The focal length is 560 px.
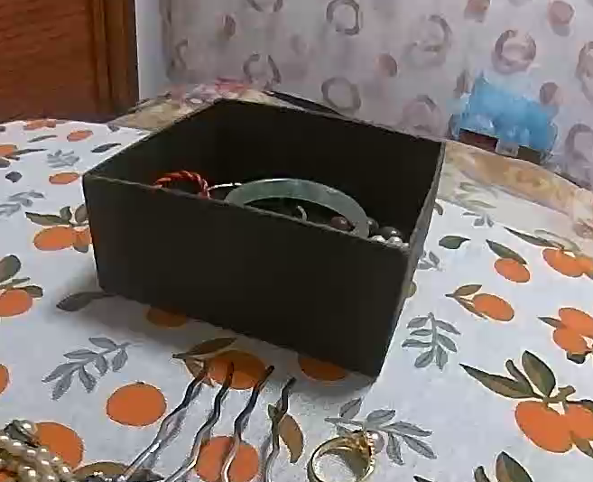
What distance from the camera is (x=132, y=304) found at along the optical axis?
23.2 cm

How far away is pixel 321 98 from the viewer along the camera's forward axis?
220.0 centimetres

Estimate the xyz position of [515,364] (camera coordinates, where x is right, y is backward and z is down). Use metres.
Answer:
(0.097, -0.226, 0.047)

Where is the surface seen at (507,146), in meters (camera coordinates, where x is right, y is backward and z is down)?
(0.732, -1.819, -0.356)

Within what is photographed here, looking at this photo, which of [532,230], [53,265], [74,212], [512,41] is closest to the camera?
[53,265]

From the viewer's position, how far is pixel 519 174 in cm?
131.0

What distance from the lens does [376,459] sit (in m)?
0.173

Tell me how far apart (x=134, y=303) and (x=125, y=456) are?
0.084 metres

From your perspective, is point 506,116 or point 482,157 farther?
point 506,116

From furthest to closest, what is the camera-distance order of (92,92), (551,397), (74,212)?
(92,92) > (74,212) > (551,397)

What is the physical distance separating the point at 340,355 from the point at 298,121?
14.6 centimetres

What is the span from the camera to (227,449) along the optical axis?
170mm

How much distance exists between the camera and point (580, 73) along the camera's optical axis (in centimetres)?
180.6

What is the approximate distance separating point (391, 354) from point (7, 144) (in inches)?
13.81

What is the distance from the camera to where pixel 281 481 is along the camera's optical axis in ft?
0.529

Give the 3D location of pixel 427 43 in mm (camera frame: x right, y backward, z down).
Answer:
(513, -1977, -756)

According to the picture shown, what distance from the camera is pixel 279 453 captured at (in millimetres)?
171

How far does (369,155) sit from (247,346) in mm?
132

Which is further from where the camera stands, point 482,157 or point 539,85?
point 539,85

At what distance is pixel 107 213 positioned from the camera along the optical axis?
21.3 centimetres

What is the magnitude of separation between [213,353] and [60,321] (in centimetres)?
6.9

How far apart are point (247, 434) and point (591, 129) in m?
2.088

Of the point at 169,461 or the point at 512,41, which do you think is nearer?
the point at 169,461
